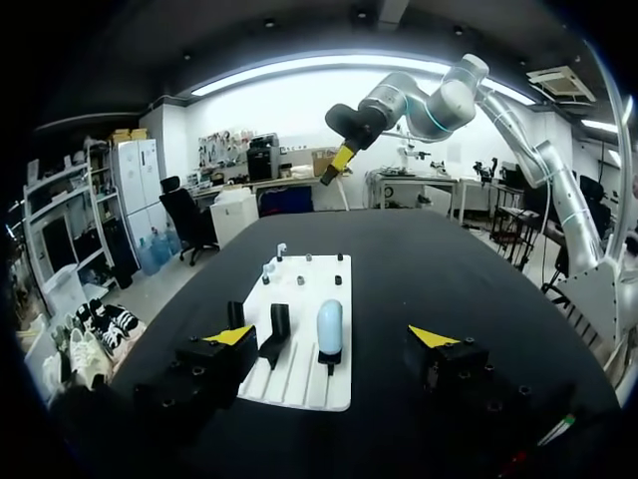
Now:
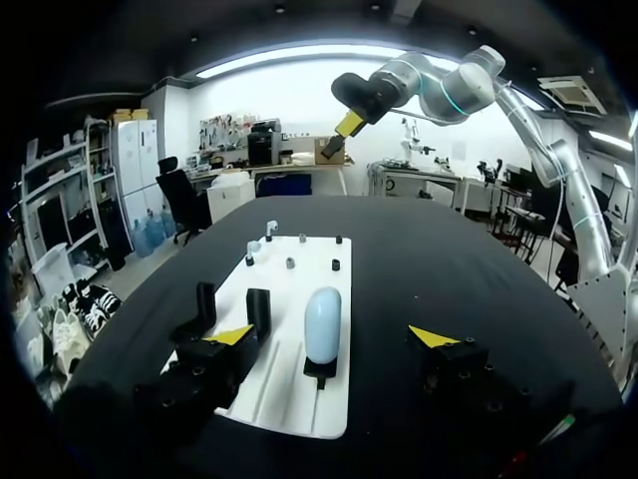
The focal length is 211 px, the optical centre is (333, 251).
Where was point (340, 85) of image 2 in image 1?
[332, 116]
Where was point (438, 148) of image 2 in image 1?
[433, 152]
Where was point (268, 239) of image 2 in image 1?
[279, 260]
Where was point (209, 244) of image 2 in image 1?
[226, 266]
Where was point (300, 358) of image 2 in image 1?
[314, 354]
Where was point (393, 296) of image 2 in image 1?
[386, 304]
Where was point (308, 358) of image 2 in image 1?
[320, 351]
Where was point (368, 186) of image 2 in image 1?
[367, 194]
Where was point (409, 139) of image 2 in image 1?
[404, 145]
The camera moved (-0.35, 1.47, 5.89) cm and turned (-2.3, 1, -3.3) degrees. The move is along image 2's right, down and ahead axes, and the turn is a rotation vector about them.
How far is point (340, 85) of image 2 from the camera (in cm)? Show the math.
In image 1: (332, 116)
Lens distortion: too large to triangulate
Depth ≈ 28.1 cm
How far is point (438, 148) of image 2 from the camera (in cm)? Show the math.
In image 1: (433, 152)
Lens distortion: too large to triangulate
Depth ≈ 259.2 cm
